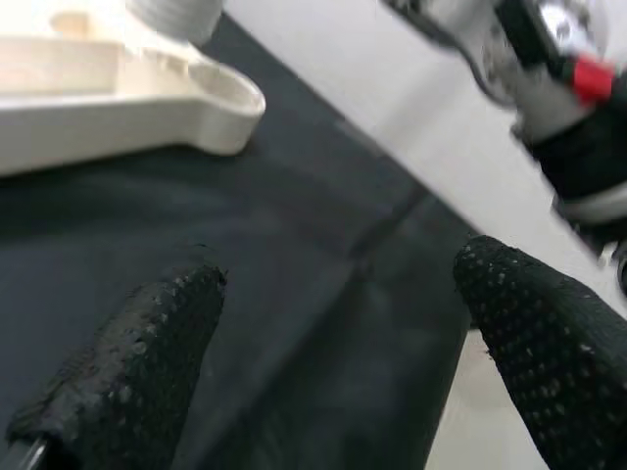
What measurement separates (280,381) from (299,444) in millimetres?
33

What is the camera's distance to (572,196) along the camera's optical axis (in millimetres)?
236

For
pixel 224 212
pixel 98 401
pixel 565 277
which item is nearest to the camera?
pixel 98 401

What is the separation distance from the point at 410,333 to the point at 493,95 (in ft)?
0.57

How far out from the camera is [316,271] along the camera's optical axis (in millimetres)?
296

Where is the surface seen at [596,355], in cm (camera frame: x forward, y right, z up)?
(5.9, 4.2, -1.8)

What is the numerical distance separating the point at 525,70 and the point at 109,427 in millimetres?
232

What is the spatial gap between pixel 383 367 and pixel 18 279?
0.21m

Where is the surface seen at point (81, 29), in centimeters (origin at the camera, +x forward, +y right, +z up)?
(27.2, -16.1, 14.0)

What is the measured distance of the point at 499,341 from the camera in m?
0.08

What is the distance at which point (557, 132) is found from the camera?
0.22m

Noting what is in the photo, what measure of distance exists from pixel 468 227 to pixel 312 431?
1.267ft

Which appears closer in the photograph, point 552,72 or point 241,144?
point 552,72

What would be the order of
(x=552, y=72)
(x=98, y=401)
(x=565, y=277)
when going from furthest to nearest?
1. (x=552, y=72)
2. (x=565, y=277)
3. (x=98, y=401)

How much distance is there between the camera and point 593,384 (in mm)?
59

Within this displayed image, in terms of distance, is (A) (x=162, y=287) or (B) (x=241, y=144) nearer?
(A) (x=162, y=287)

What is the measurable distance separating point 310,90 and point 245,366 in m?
0.44

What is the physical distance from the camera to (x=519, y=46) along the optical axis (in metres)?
0.20

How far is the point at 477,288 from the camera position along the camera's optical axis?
3.60 inches

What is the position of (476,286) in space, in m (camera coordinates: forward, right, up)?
(0.092, 0.037, -0.012)

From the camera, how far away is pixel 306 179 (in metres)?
0.38

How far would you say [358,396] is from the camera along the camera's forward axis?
240 mm

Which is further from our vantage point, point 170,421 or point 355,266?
point 355,266
